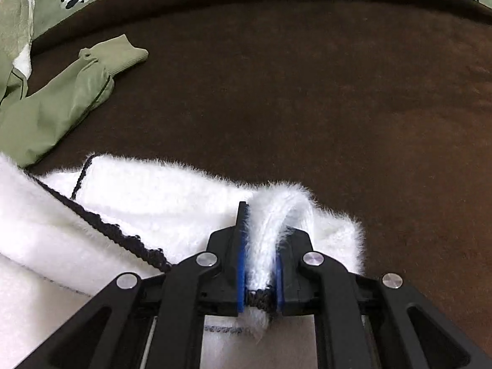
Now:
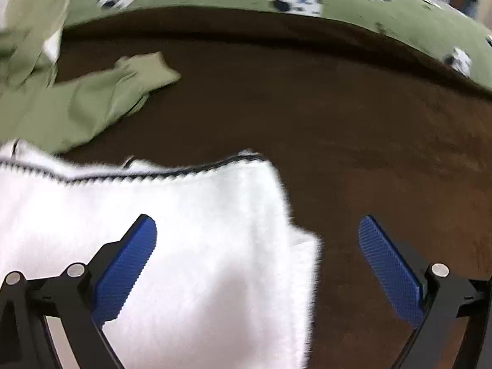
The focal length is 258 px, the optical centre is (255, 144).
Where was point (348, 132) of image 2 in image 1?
[365, 71]
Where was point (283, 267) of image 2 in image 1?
hidden
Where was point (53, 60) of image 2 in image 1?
[25, 75]
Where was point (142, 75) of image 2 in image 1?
[104, 60]
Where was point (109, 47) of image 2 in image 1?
[78, 46]
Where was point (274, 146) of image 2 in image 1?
[276, 104]
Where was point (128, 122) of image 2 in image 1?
[95, 115]
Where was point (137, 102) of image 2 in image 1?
[101, 90]
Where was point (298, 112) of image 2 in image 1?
[298, 59]
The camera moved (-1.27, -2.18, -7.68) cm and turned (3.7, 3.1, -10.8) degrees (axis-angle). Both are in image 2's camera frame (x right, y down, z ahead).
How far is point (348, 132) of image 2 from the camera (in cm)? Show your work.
Same point in image 1: (365, 71)
Lens distortion: too large to triangulate
Estimated depth ≈ 33.1 cm
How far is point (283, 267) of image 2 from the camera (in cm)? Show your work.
Same point in image 1: hidden, so can't triangulate
Estimated depth ≈ 18.9 cm
